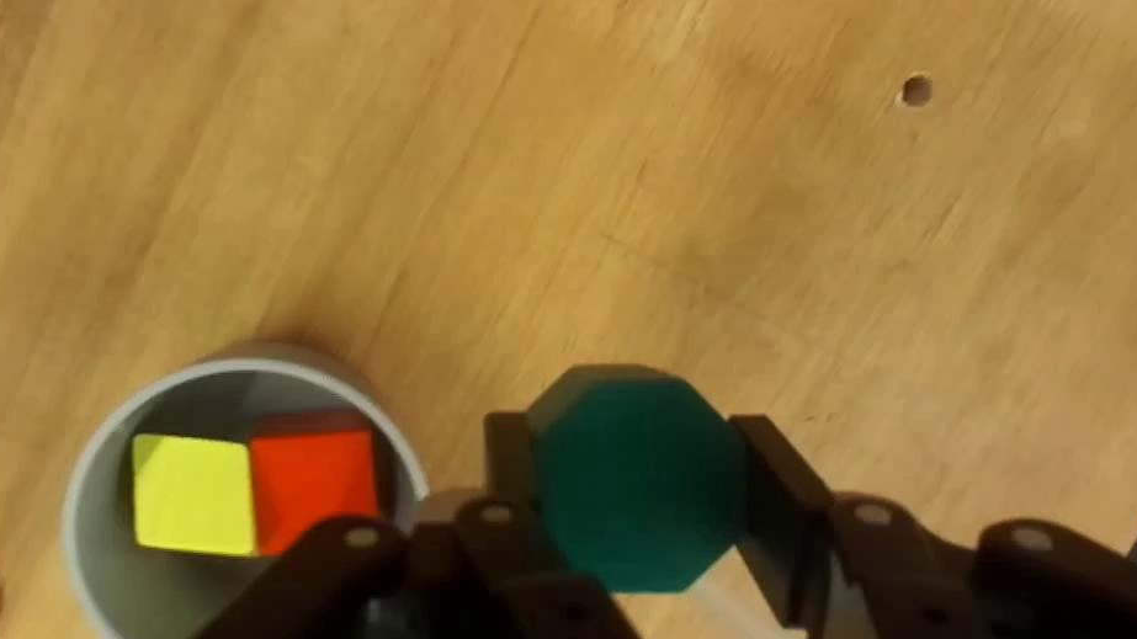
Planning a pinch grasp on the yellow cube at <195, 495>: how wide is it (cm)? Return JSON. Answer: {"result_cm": 3.0}
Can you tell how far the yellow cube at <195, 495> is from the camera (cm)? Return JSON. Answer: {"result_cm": 23.2}
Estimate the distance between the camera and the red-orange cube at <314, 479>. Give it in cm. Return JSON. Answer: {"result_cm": 23.7}
